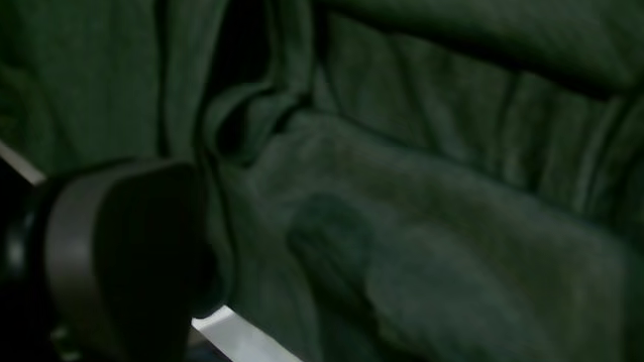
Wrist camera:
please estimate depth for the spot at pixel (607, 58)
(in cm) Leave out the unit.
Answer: 8.0
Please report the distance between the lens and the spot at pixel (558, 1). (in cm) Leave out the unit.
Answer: 8.4
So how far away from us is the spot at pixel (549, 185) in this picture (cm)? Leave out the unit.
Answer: 9.0
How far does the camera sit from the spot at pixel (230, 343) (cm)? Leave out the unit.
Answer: 17.8
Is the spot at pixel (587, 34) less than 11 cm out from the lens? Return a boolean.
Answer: true
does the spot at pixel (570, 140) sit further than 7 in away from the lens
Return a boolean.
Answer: false
